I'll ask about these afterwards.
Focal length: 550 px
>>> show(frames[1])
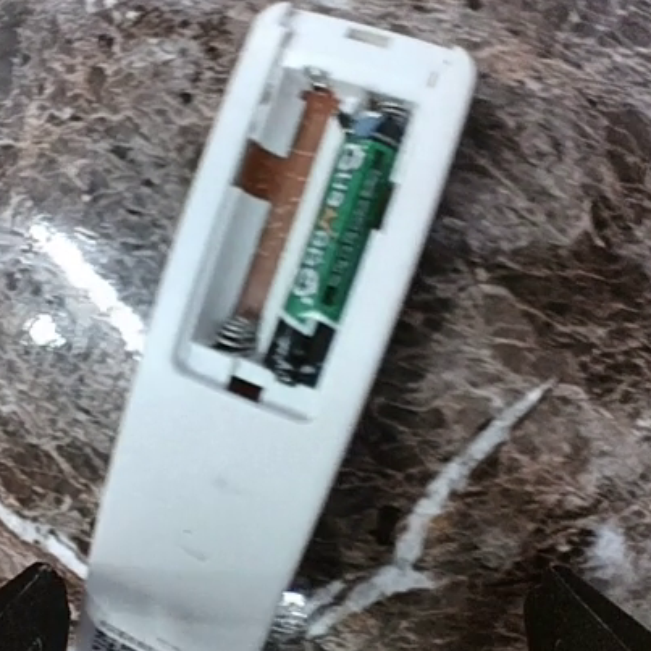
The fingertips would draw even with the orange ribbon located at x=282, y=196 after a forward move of 22 mm.
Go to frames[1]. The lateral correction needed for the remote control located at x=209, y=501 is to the left.
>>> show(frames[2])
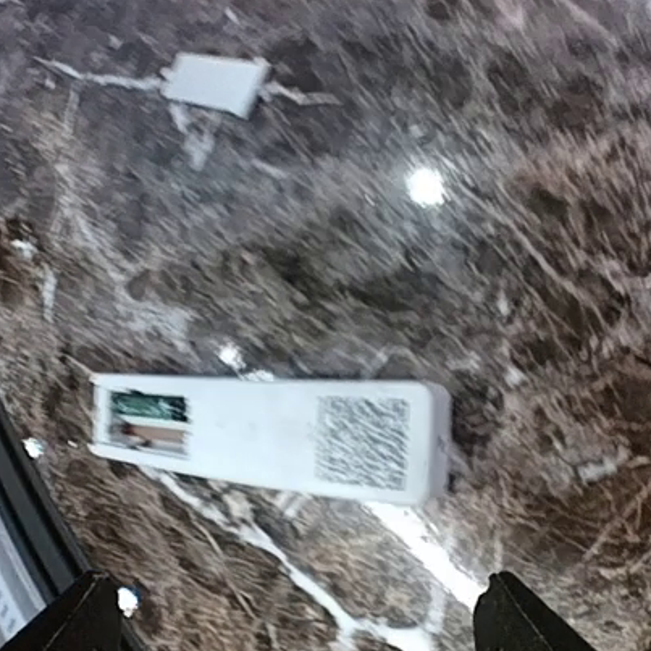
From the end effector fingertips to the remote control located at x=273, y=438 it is 80 mm.
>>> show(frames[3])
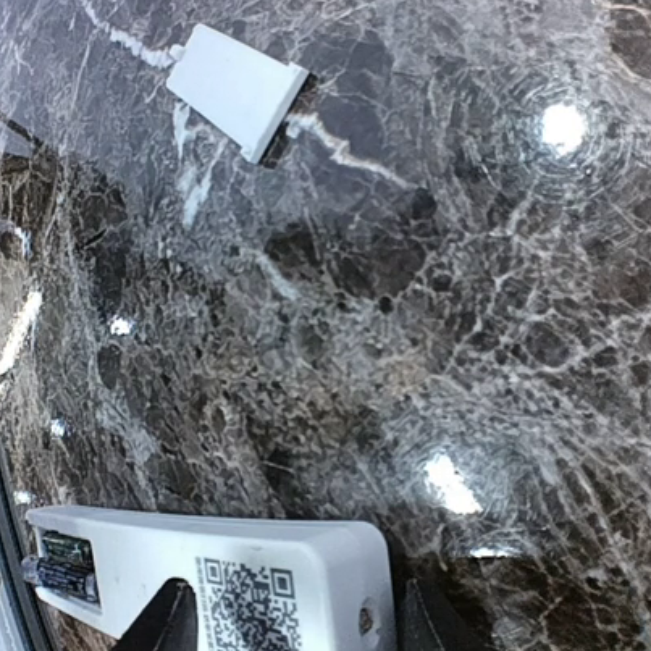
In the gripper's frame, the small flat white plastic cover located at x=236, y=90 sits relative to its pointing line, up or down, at 84 mm up.
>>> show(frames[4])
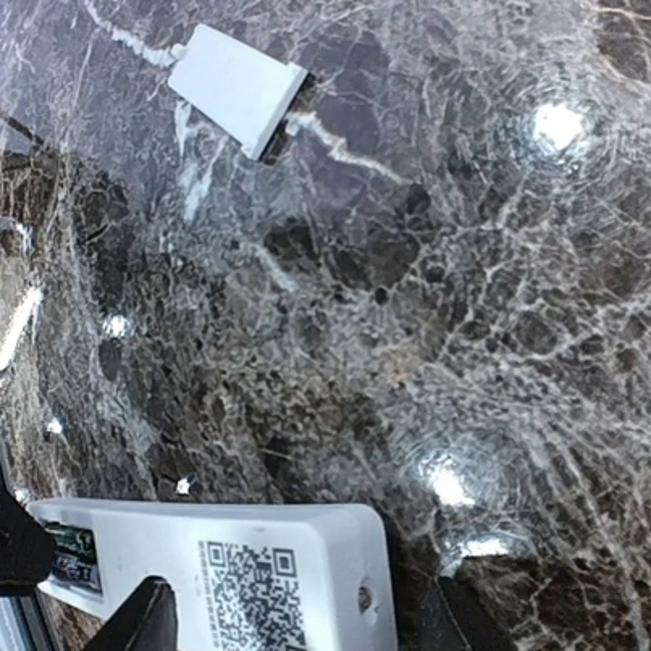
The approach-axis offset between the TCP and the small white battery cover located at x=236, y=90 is 97 mm.
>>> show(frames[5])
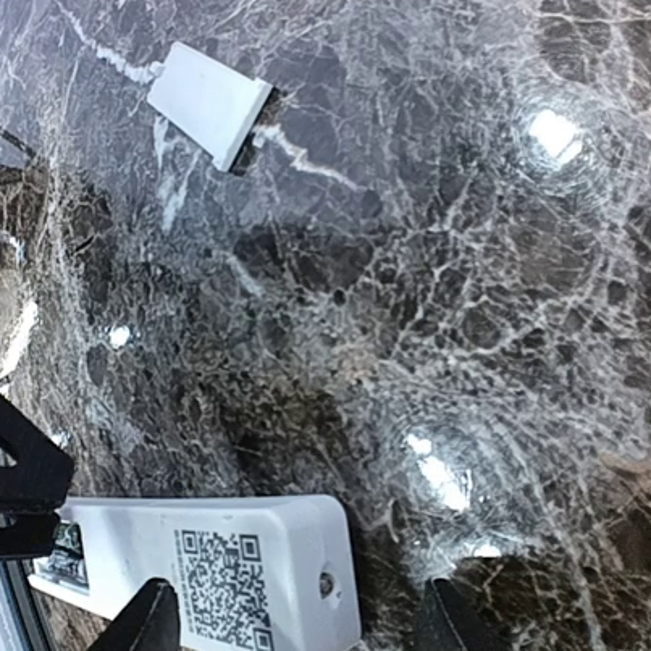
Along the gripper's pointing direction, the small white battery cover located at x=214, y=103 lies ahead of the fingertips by 101 mm.
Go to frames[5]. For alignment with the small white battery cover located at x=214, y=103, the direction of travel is left.
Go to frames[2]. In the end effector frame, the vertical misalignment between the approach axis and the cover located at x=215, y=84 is 85 mm up.
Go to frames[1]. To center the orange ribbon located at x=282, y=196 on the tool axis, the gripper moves 3 mm to the left and 69 mm up.
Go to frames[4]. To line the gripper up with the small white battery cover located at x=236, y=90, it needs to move 18 mm to the left.
